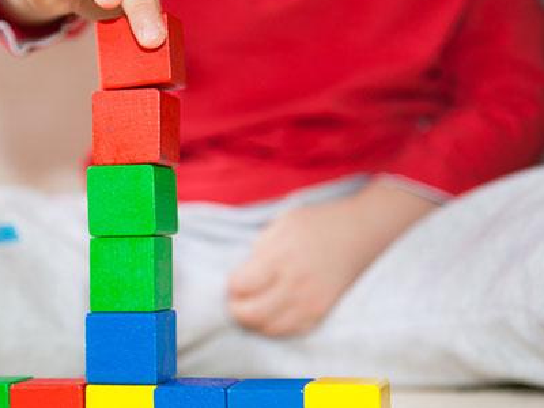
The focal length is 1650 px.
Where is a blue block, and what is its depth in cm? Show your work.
Position in the image: (131, 347)
Edges: (86, 350), (176, 344)
Span in the image = sqrt((176 - 86)^2 + (350 - 344)^2) = 90 px
True span: about 3.8 cm
Distance = focal length * true span / span in the image = 1650 * 3.8 / 90 = 69.7 cm
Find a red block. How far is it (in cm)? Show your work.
Position in the image: (139, 59)
Edges: (99, 52), (182, 61)
Span in the image = sqrt((182 - 99)^2 + (61 - 52)^2) = 83 px
True span: about 3.6 cm
Distance = focal length * true span / span in the image = 1650 * 3.6 / 83 = 71.6 cm
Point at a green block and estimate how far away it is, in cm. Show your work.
Position in the image: (131, 200)
Edges: (89, 197), (176, 203)
Span in the image = sqrt((176 - 89)^2 + (203 - 197)^2) = 87 px
True span: about 3.7 cm
Distance = focal length * true span / span in the image = 1650 * 3.7 / 87 = 70.2 cm
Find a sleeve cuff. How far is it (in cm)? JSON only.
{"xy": [2, 25], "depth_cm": 82.9}
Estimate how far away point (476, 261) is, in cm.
89.3
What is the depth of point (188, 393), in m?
0.676
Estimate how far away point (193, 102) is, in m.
1.002
